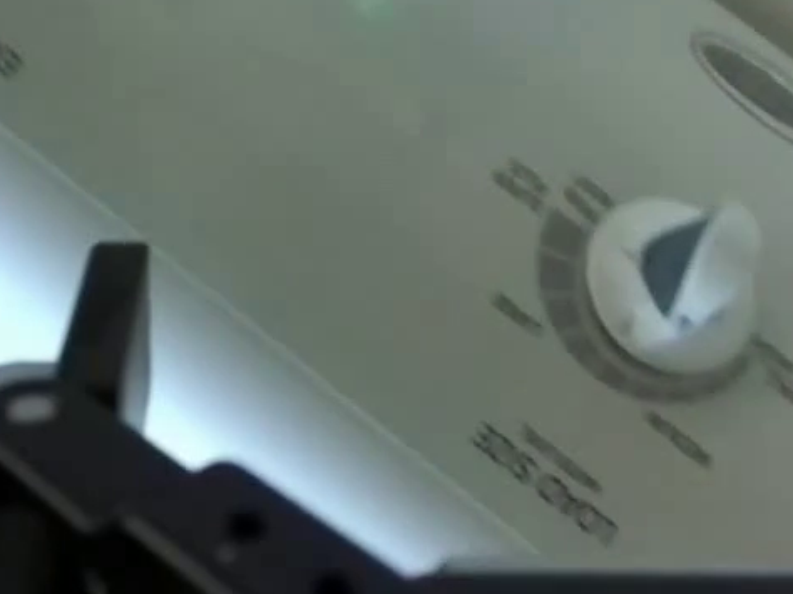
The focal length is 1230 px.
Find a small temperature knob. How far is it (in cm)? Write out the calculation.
Location: (675, 255)
Endpoints: (664, 371), (676, 201)
Span in pixels = √((676 − 664)² + (371 − 201)²) = 170 px
Real span ≈ 3.9 cm
Depth = focal length × real span ÷ span in pixels = 1230 × 3.9 ÷ 170 = 28.2 cm
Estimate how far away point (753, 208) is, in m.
0.29
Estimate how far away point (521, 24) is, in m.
0.30
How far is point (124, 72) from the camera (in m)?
0.28
